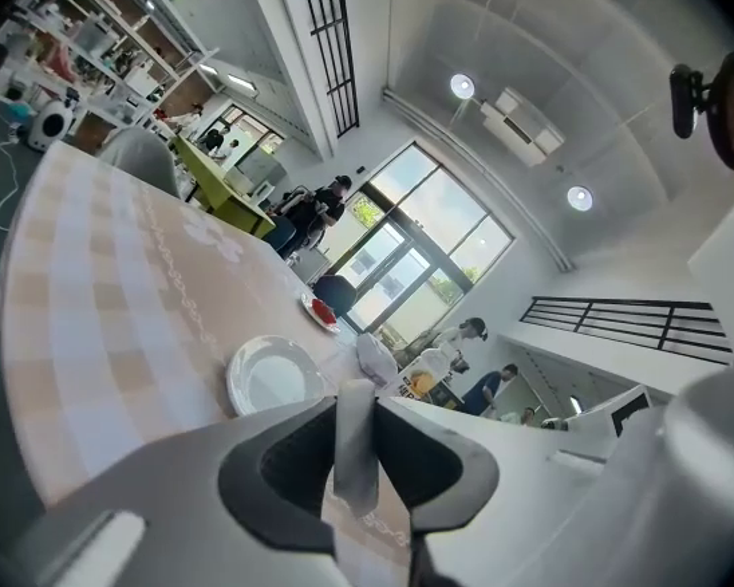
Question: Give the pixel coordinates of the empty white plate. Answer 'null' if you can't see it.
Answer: (269, 374)

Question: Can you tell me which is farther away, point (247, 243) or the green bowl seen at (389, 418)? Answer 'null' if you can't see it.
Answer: null

